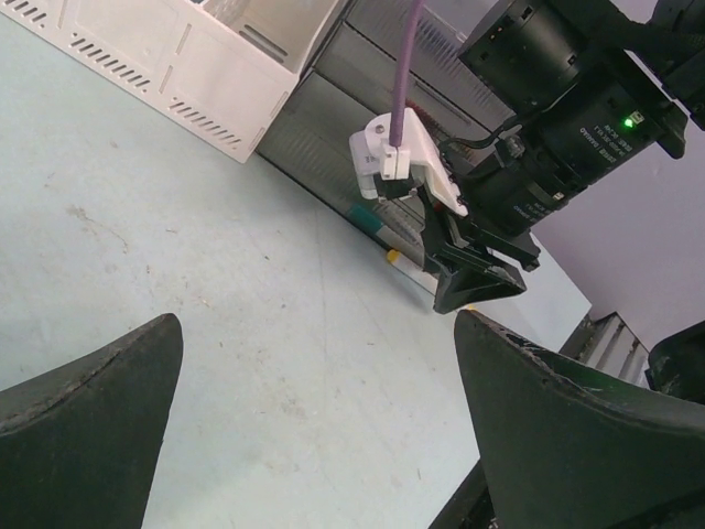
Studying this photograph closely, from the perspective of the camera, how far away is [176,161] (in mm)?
345

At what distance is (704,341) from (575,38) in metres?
0.27

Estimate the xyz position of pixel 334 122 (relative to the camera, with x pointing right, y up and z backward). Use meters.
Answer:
(-0.019, 0.143, -0.477)

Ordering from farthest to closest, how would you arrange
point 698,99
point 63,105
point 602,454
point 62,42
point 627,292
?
point 627,292
point 62,42
point 63,105
point 698,99
point 602,454

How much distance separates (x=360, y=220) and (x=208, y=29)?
20.0 cm

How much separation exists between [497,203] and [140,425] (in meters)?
0.27

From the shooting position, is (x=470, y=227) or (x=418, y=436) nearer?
(x=470, y=227)

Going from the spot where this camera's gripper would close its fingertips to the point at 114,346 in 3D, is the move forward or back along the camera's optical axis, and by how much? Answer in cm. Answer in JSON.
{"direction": "back", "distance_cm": 3.9}

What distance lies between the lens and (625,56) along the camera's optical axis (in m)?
0.27

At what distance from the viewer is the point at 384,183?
0.28 metres

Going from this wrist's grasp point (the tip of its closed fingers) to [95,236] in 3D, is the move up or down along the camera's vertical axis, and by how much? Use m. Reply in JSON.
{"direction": "up", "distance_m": 0.035}

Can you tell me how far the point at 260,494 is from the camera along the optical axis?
239 mm

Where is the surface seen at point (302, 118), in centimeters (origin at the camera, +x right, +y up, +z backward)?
(-5.2, 14.8, -47.6)

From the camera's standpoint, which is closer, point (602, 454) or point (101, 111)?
point (602, 454)

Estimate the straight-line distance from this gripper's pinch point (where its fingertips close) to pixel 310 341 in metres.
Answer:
0.18

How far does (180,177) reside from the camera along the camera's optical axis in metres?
0.34

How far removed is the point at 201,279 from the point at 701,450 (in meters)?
0.28

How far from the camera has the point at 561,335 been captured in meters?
0.57

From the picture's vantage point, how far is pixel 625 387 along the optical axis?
0.297 ft

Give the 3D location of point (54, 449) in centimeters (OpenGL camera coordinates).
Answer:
(-5.0, -3.1, -7.6)

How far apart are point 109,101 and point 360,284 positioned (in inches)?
9.35

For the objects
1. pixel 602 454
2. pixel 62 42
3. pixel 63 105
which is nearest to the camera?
pixel 602 454

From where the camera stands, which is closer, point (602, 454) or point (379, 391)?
point (602, 454)

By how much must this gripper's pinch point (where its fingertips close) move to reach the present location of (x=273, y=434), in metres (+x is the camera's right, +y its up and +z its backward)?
(-0.033, -0.078, -0.115)

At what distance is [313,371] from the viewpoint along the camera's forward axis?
12.12 inches

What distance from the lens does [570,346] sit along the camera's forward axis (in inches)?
22.70

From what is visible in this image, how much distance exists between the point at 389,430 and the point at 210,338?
13.5cm
